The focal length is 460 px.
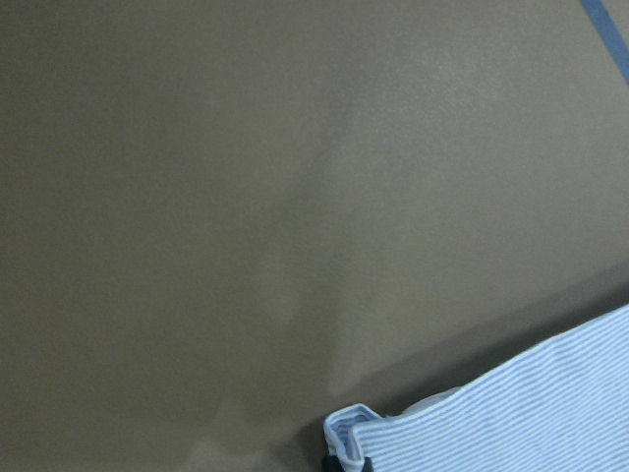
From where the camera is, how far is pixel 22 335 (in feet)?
0.417

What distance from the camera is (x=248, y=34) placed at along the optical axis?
139 millimetres

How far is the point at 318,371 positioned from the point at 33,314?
0.093m

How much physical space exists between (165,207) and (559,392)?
7.15 inches

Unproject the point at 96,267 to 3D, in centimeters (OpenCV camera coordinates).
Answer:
(-6.3, 0.9, 13.3)

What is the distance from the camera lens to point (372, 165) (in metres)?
0.161

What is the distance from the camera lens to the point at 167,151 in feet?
0.444

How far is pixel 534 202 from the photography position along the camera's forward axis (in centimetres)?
19.3

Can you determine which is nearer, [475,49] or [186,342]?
[186,342]

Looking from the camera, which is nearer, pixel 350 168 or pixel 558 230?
pixel 350 168

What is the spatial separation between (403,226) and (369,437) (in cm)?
7.8

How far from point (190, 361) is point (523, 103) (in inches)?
6.34

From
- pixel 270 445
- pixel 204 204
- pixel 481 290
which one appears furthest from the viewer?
pixel 481 290

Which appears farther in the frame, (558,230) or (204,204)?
(558,230)

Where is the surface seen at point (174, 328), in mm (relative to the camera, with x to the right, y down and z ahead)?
(-44, 28, 144)

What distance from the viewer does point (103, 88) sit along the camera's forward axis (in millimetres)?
128

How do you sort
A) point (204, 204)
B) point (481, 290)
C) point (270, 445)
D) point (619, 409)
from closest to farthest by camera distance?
point (204, 204) → point (270, 445) → point (481, 290) → point (619, 409)

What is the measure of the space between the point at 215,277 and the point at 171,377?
3.4 centimetres

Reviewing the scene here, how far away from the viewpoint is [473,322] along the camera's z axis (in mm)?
190

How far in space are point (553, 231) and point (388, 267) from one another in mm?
84

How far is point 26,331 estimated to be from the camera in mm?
127

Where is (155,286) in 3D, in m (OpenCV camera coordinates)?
(-0.049, 0.015, 0.140)

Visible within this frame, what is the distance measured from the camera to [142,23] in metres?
0.130
